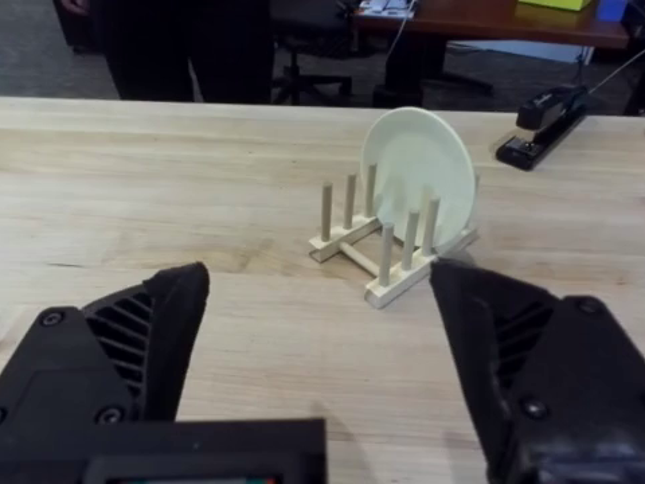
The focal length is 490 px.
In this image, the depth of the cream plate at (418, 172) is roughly 39 centimeters.
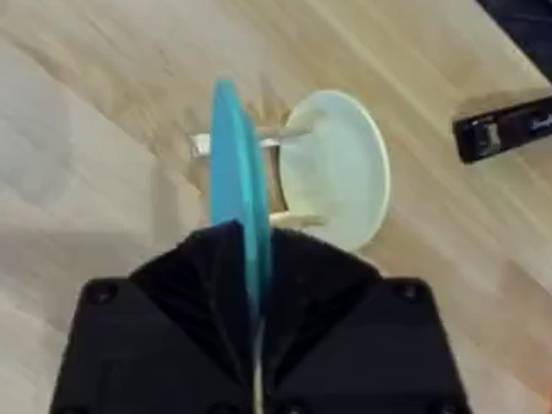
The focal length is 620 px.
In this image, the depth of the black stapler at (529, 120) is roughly 54 centimeters.
